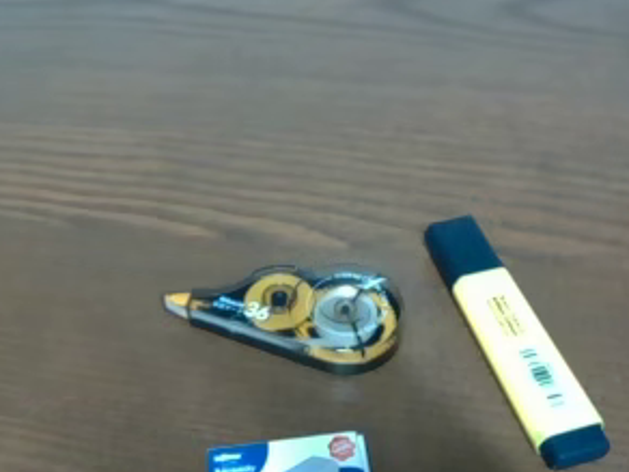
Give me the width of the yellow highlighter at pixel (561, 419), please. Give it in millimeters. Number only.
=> 24
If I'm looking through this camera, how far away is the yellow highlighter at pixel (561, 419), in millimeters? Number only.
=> 240
